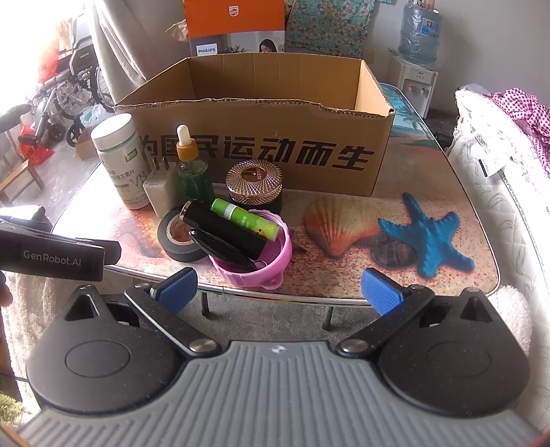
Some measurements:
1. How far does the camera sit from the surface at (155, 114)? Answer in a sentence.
Relative to the camera, the surface at (155, 114) sits at a depth of 0.250 meters.
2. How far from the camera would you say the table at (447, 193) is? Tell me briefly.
The table at (447, 193) sits 0.309 meters from the camera.
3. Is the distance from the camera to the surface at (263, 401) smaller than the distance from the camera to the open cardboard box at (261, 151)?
yes
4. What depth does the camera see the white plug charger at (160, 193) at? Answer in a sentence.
From the lens, the white plug charger at (160, 193) is about 0.253 meters away.
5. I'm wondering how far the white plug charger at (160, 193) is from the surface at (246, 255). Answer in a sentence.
The vector from the surface at (246, 255) to the white plug charger at (160, 193) has a length of 0.119 meters.
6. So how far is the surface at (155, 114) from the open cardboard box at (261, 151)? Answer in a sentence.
The open cardboard box at (261, 151) lies at a distance from the surface at (155, 114) of about 0.129 meters.
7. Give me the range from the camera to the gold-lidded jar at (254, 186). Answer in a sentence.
Along the camera's viewing axis, the gold-lidded jar at (254, 186) is 0.249 meters out.
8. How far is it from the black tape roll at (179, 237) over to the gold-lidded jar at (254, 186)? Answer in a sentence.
The straight-line distance between the black tape roll at (179, 237) and the gold-lidded jar at (254, 186) is 0.095 meters.
